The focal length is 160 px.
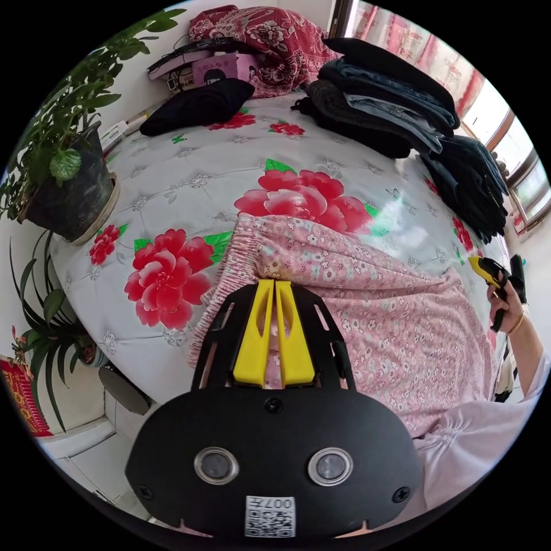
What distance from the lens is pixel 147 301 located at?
0.17m

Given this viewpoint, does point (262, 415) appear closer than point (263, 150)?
Yes

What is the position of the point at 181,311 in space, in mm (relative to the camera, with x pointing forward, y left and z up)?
(169, 113, -38)

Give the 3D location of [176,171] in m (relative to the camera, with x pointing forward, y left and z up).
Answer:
(0.230, 0.192, 0.206)

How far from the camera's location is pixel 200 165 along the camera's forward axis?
236 millimetres

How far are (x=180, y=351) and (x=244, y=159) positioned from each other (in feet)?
1.05

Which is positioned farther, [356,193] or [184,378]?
[356,193]

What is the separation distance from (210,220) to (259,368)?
0.675 feet

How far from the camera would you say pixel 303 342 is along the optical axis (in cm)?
7.5

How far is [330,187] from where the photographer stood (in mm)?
240

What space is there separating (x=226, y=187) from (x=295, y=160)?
142mm

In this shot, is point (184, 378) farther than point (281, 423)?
Yes

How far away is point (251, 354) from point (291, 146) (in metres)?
0.37

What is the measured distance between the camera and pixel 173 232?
0.650 feet

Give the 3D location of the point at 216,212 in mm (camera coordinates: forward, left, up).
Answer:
(211, 88, 98)

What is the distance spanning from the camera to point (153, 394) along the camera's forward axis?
13.5 centimetres

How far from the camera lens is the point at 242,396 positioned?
0.157 ft

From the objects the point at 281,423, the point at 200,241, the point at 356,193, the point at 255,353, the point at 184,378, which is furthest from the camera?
the point at 356,193

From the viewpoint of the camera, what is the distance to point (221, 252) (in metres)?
0.20

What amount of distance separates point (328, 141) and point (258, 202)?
0.902ft

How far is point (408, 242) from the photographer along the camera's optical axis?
9.08 inches

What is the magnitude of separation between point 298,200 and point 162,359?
28.3cm

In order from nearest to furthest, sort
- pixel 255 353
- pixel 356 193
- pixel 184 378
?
1. pixel 255 353
2. pixel 184 378
3. pixel 356 193
